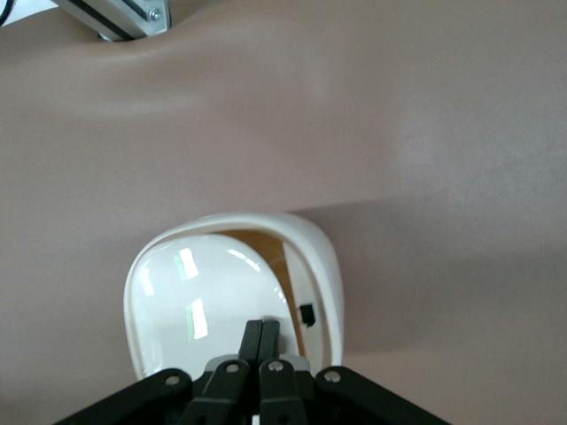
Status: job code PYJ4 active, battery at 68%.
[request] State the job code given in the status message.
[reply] Job code PYJ4
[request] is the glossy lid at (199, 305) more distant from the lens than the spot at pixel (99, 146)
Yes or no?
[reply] No.
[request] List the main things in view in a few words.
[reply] White glossy object, black gripper, metal bar, beige surface
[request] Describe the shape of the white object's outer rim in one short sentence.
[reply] The outer rim is a rounded shape with soft, curved corners.
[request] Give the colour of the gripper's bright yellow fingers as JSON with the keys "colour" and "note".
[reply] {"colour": "black", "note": "The gripper's fingers are black, not bright yellow."}
